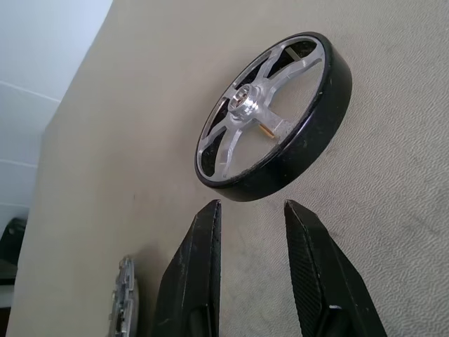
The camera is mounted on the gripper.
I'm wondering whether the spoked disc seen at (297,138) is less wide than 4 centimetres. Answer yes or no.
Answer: No.
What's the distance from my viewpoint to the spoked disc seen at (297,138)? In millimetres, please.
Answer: 105 millimetres.
